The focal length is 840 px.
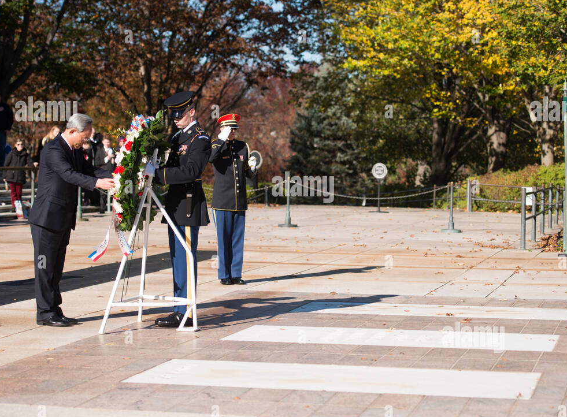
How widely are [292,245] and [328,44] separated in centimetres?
2228

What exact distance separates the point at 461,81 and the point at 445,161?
6.50 meters

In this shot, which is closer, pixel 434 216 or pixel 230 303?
pixel 230 303

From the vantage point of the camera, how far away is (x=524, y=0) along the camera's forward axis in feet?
90.0

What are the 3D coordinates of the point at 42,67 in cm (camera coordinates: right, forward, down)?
(-880, 3098, -516)

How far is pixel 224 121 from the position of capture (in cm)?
1018

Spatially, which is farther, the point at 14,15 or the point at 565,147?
the point at 14,15

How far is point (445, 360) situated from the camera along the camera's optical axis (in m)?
6.58

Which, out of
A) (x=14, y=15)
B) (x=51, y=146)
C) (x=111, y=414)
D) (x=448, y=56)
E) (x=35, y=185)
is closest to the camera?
(x=111, y=414)

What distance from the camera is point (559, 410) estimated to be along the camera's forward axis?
5.12m

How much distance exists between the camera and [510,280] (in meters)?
11.0

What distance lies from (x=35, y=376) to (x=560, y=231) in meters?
12.9

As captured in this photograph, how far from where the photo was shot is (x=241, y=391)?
225 inches

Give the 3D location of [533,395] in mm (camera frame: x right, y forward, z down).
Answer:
(1640, 5478, 1232)

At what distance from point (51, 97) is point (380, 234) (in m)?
23.2

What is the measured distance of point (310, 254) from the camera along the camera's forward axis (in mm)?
14371

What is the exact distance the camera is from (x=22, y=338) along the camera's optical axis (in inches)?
301

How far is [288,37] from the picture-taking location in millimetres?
33085

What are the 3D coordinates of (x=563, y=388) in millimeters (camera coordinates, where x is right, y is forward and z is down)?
(1901, 5652, 1225)

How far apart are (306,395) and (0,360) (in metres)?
2.68

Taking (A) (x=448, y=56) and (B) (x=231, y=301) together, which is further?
(A) (x=448, y=56)

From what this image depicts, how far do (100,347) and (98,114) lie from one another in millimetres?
36314

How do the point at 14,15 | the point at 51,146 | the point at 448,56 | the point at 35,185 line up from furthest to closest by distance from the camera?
the point at 448,56 > the point at 14,15 > the point at 35,185 > the point at 51,146
